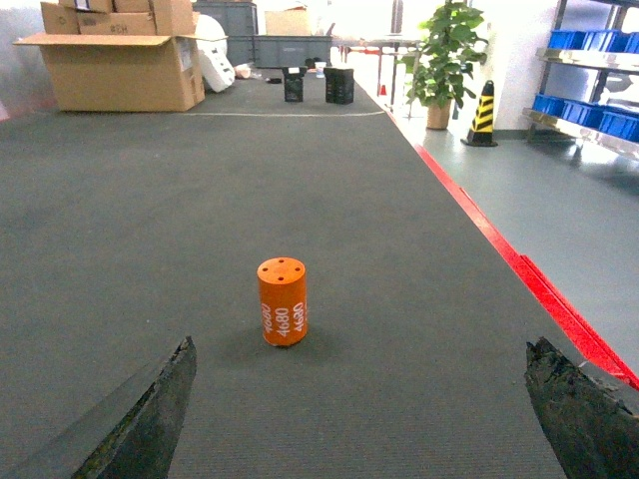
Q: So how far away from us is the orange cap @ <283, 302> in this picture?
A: 36.7 cm.
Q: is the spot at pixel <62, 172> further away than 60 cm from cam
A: Yep.
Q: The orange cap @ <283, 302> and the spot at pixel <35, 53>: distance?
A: 172.2 cm.
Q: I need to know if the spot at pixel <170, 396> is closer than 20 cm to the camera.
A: Yep.
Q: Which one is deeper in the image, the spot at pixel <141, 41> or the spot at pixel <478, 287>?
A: The spot at pixel <141, 41>.
